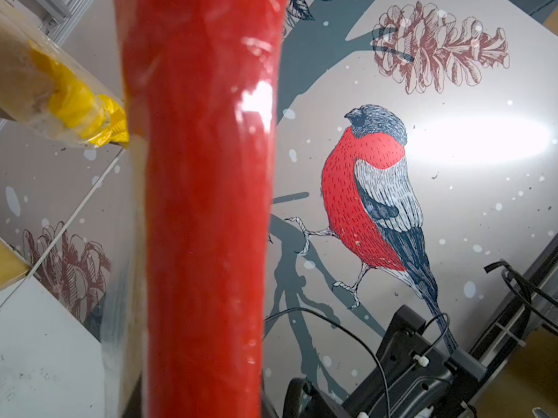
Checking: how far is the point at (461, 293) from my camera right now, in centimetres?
about 77.8 centimetres
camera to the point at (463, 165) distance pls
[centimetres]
about 76.1 centimetres
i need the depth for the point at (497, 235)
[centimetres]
about 77.8 centimetres
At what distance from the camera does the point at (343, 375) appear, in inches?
about 30.2 inches
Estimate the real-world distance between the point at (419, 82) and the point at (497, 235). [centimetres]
about 29.5 centimetres
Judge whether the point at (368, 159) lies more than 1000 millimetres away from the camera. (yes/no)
no
